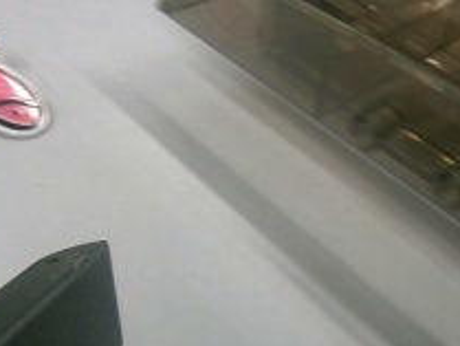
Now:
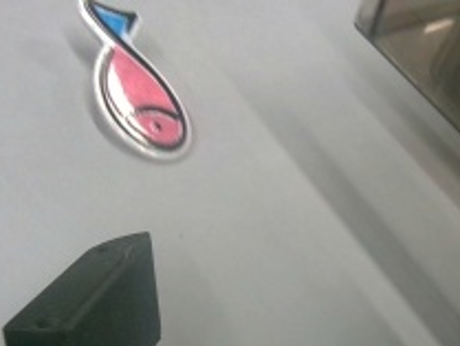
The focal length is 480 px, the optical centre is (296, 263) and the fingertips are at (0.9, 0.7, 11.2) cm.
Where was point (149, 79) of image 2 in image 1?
[8, 80]
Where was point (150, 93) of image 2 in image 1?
[10, 90]
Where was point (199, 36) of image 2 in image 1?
[56, 48]
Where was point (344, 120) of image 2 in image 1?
[186, 92]
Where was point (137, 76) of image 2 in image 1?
out of view
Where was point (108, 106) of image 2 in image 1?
out of view
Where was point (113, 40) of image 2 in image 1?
out of view
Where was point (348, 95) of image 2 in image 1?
[191, 75]
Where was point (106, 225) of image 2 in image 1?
out of view
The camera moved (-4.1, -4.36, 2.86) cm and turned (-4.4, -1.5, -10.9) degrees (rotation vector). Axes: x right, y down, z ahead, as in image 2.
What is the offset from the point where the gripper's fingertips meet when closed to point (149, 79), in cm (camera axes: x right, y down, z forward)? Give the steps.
Match in image 1: (8, 80)
Lens distortion: small
Corrected for the turn = (8, 80) rotated by (4.4, 1.5, 10.9) degrees = (58, -12)
Parallax in x = 58 - 149 = -91 px
Pixels from centre = 58 - 296 = -238 px
Depth = (focal length * move right - pixels from centre * move ahead) / parallax = (480 * (-4.1) - (-238) * 2.86) / (-91) = (-1968 - (-680.68)) / (-91) = -1287.32 / (-91) = 14.1 cm
Right of the camera = (x - centre x) * depth / focal length = (149 - 296) * 14.1 / 480 = -4.3 cm
Down from the camera = (y - centre y) * depth / focal length = (79 - 263) * 14.1 / 480 = -5.4 cm
From the fingertips = (right, down, depth) - fingertips = (-4.3, -5.4, 14.1) - (0.9, 0.7, 11.2) = (-5.2, -6.1, 2.9) cm
Between the fingers? no
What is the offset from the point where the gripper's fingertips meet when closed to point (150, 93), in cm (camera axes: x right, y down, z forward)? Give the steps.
Match in image 1: (10, 90)
Lens distortion: small
Corrected for the turn = (10, 90) rotated by (4.4, 1.5, 10.9) degrees = (59, -2)
Parallax in y = -2 - 93 = -95 px
Pixels from centre = -2 - 263 = -265 px
Depth = (focal length * move down - pixels from centre * move ahead) / parallax = (480 * (-4.36) - (-265) * 2.86) / (-95) = (-2092.8 - (-757.9)) / (-95) = -1334.9 / (-95) = 14.1 cm
Right of the camera = (x - centre x) * depth / focal length = (150 - 296) * 14.1 / 480 = -4.3 cm
Down from the camera = (y - centre y) * depth / focal length = (93 - 263) * 14.1 / 480 = -5.0 cm
From the fingertips = (right, down, depth) - fingertips = (-4.3, -5.0, 14.1) - (0.9, 0.7, 11.2) = (-5.2, -5.7, 2.9) cm
Between the fingers? no
